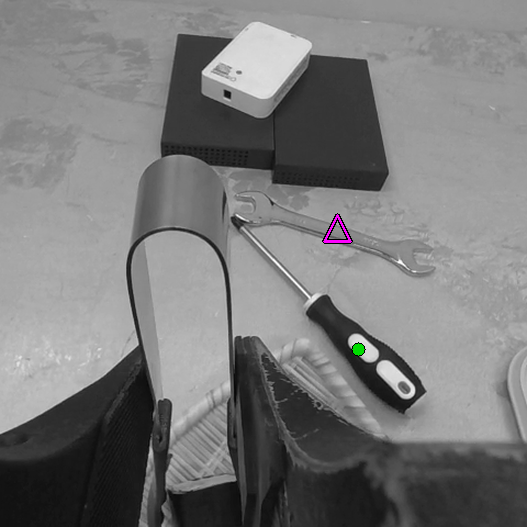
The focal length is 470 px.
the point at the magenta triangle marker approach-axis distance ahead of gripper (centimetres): 20.8
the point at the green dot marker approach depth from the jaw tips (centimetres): 9.1
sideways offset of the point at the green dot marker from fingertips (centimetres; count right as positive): +9.7
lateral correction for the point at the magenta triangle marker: right
